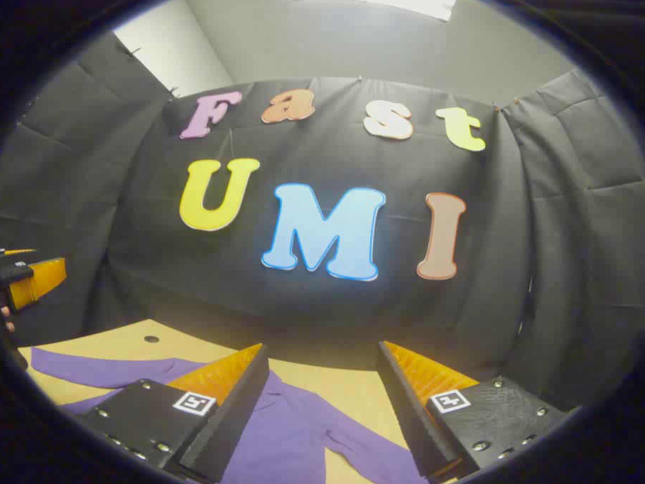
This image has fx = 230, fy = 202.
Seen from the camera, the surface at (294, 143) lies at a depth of 72 cm.
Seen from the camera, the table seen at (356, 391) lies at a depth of 47 cm.
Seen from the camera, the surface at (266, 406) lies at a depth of 35 cm.
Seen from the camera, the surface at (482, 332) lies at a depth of 57 cm.
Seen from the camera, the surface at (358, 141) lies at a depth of 69 cm.
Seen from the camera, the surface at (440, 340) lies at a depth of 63 cm.
